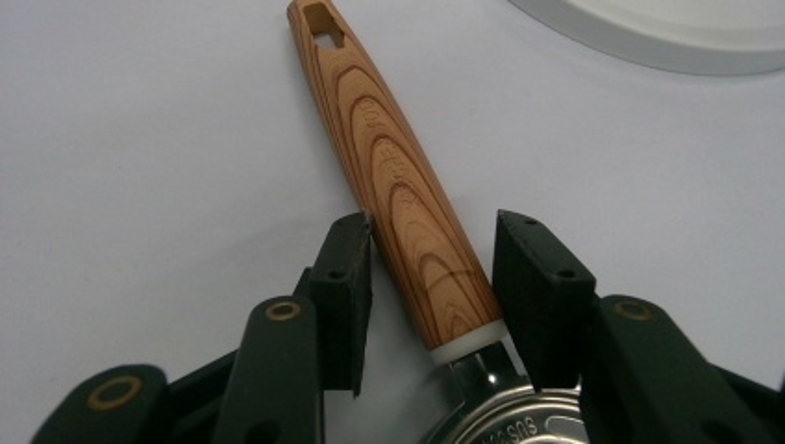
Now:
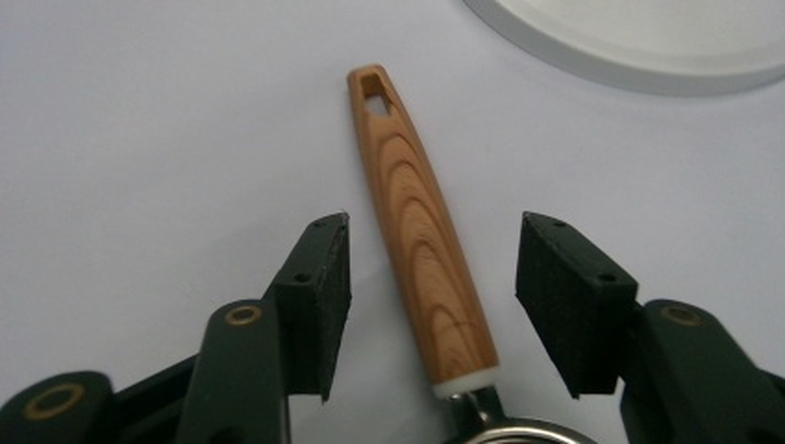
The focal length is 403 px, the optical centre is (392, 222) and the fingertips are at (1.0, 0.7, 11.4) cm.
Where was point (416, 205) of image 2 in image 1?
[387, 143]
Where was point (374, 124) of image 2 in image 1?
[326, 58]
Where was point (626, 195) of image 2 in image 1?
[625, 179]
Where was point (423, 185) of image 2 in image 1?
[392, 121]
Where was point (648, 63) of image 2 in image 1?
[659, 32]
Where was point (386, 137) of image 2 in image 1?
[341, 71]
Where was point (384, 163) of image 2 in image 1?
[342, 101]
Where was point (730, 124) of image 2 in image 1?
[739, 109]
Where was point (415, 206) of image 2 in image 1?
[386, 144]
